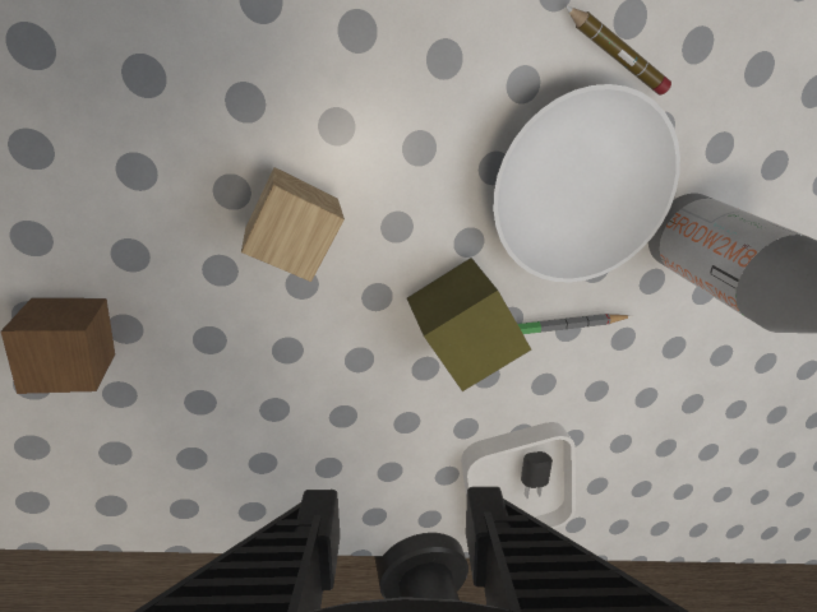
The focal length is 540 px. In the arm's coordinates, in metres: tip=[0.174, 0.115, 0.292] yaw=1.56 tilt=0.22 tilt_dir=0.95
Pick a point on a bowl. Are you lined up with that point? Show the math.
Bowl: at (586, 182)
Going straight down, the gripper lands at: (329, 213)
Gap right in the image ≈ 0.186 m
Gap up in the image ≈ -0.004 m
Image right, in the arm's axes = (cos(yaw), sin(yaw)) = (cos(1.56), sin(1.56)) = (0.011, 1.000)
Image up, in the arm's axes = (-sin(yaw), cos(yaw)) = (-1.000, 0.011)
Move = gap right · image right + gap up · image up = 0.186 · (0.011, 1.000) + (-0.004) · (-1.000, 0.011) = (0.006, 0.186) m
New position = tip + move = (0.174, 0.115) + (0.006, 0.186) = (0.180, 0.301) m
Length of the move = √(0.006² + 0.186²) = 0.186 m
Lined up (within 0.02 m)? 0.186 ≥ 0.02, so no
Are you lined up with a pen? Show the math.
Pen: at (619, 50)
Going straight down, the gripper lands at: (329, 213)
Gap right in the image ≈ 0.192 m
Gap up in the image ≈ 0.082 m
Image right, in the arm's axes = (cos(yaw), sin(yaw)) = (cos(1.56), sin(1.56)) = (0.011, 1.000)
Image up, in the arm's axes = (-sin(yaw), cos(yaw)) = (-1.000, 0.011)
Move = gap right · image right + gap up · image up = 0.192 · (0.011, 1.000) + 0.082 · (-1.000, 0.011) = (-0.080, 0.193) m
New position = tip + move = (0.174, 0.115) + (-0.080, 0.193) = (0.094, 0.308) m
Length of the move = √((-0.080)² + 0.193²) = 0.209 m
Lined up (within 0.02 m)? 0.209 ≥ 0.02, so no
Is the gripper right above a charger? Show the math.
Charger: at (536, 471)
Going straight down, the gripper lands at: (329, 213)
Gap right in the image ≈ 0.170 m
Gap up in the image ≈ -0.260 m
Image right, in the arm's axes = (cos(yaw), sin(yaw)) = (cos(1.56), sin(1.56)) = (0.011, 1.000)
Image up, in the arm's axes = (-sin(yaw), cos(yaw)) = (-1.000, 0.011)
Move = gap right · image right + gap up · image up = 0.170 · (0.011, 1.000) + (-0.260) · (-1.000, 0.011) = (0.262, 0.167) m
New position = tip + move = (0.174, 0.115) + (0.262, 0.167) = (0.436, 0.282) m
Length of the move = √(0.262² + 0.167²) = 0.311 m
Lined up (within 0.02 m)? 0.311 ≥ 0.02, so no
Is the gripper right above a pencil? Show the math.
Pencil: at (571, 323)
Going straight down, the gripper lands at: (329, 213)
Gap right in the image ≈ 0.188 m
Gap up in the image ≈ -0.116 m
Image right, in the arm's axes = (cos(yaw), sin(yaw)) = (cos(1.56), sin(1.56)) = (0.011, 1.000)
Image up, in the arm's axes = (-sin(yaw), cos(yaw)) = (-1.000, 0.011)
Move = gap right · image right + gap up · image up = 0.188 · (0.011, 1.000) + (-0.116) · (-1.000, 0.011) = (0.118, 0.187) m
New position = tip + move = (0.174, 0.115) + (0.118, 0.187) = (0.292, 0.302) m
Length of the move = √(0.118² + 0.187²) = 0.221 m
Lined up (within 0.02 m)? 0.221 ≥ 0.02, so no
